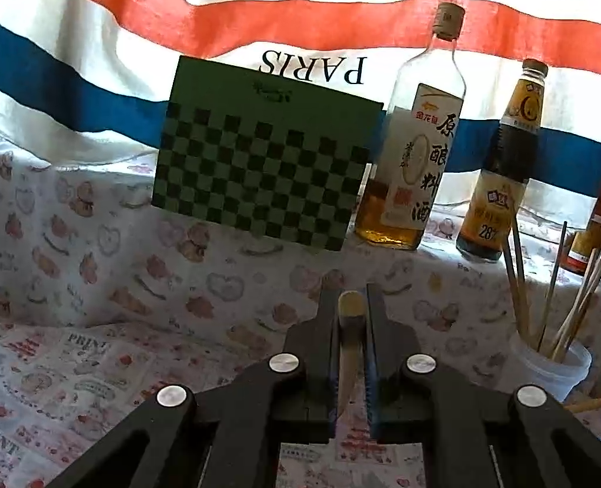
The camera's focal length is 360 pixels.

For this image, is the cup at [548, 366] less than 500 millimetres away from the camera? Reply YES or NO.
YES

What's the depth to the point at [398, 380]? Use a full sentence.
Measured from the camera, the point at [398, 380] is 75 millimetres away.

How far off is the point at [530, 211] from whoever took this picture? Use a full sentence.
The photo places the point at [530, 211] at a depth of 360 millimetres.

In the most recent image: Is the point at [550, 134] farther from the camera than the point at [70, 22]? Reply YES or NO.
YES

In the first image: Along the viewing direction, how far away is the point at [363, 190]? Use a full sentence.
From the look of it, the point at [363, 190] is 370 millimetres from the camera.

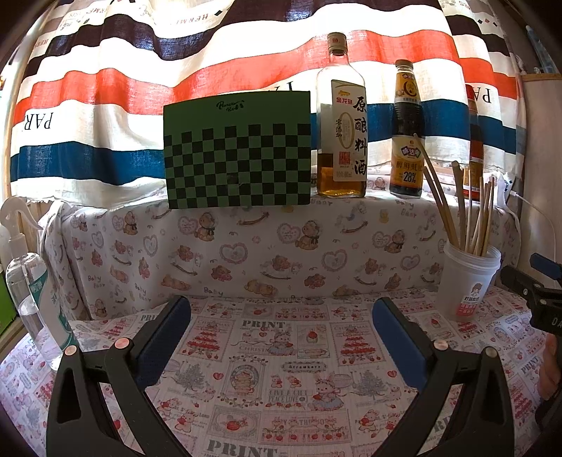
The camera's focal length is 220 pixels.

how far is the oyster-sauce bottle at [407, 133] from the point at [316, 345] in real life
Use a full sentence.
The straight-line distance between the point at [316, 345] and the oyster-sauce bottle at [407, 133] is 327 millimetres.

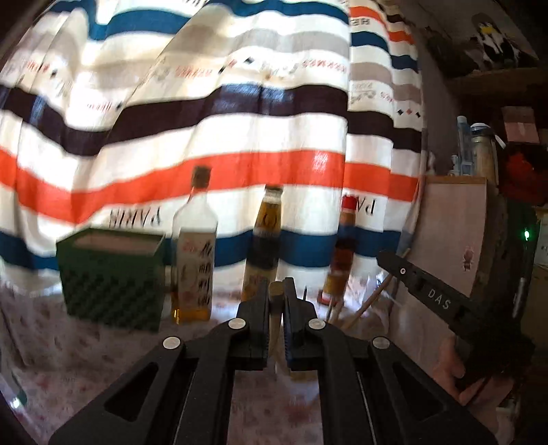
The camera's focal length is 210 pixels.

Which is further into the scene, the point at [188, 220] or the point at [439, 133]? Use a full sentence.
Of the point at [188, 220] and the point at [439, 133], the one with the larger depth is the point at [439, 133].

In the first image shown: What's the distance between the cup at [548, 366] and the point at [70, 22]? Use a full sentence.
The actual distance between the cup at [548, 366] and the point at [70, 22] is close to 583 millimetres.

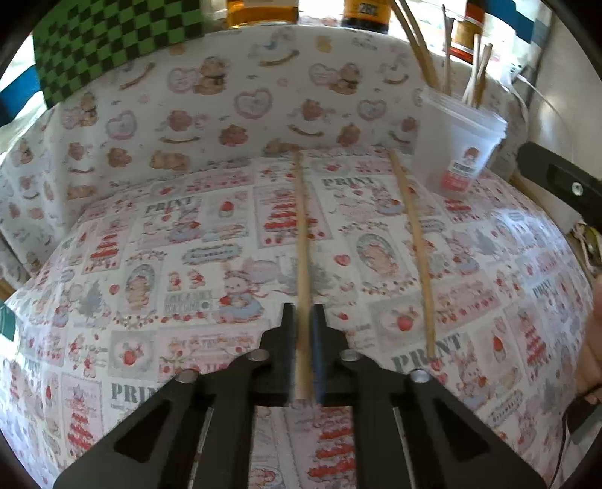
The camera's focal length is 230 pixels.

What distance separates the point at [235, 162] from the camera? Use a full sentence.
The point at [235, 162] has a depth from the camera of 231 millimetres.

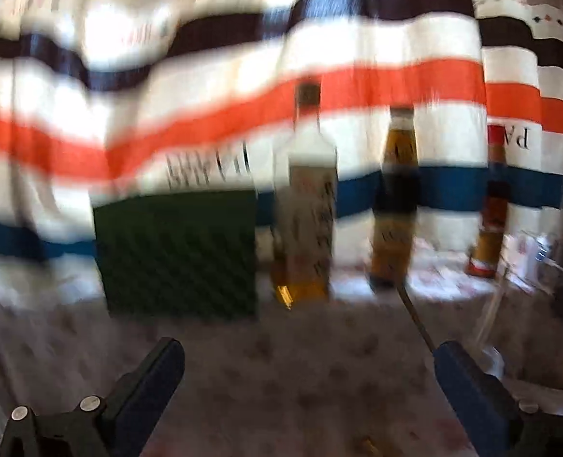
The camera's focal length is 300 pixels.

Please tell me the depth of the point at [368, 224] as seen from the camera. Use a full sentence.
From the look of it, the point at [368, 224] is 390 millimetres from the camera.

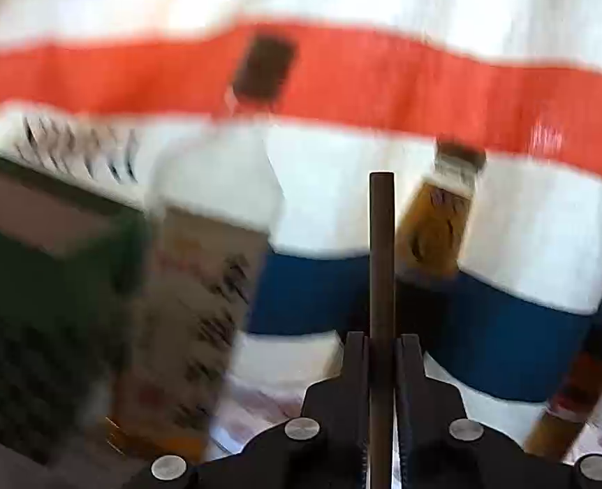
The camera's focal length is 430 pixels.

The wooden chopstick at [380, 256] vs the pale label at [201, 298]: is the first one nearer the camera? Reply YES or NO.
YES

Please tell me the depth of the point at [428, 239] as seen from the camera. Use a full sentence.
In this image, the depth of the point at [428, 239] is roughly 239 millimetres.

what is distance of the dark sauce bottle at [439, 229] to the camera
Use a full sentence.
Measured from the camera, the dark sauce bottle at [439, 229] is 239 millimetres away.

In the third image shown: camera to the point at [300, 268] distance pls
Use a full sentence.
Relative to the camera, the point at [300, 268] sits at a depth of 359 millimetres.

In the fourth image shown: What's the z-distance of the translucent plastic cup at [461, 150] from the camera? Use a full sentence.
The translucent plastic cup at [461, 150] appears at a camera distance of 158 millimetres.

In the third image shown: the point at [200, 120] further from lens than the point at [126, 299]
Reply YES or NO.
YES

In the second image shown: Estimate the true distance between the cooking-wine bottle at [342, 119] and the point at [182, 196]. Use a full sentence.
Going straight from the cooking-wine bottle at [342, 119] to the point at [182, 196] covers 221 millimetres.

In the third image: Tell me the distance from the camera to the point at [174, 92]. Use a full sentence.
The estimated depth of the point at [174, 92] from the camera is 267 millimetres.

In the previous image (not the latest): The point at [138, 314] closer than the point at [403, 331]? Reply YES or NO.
YES

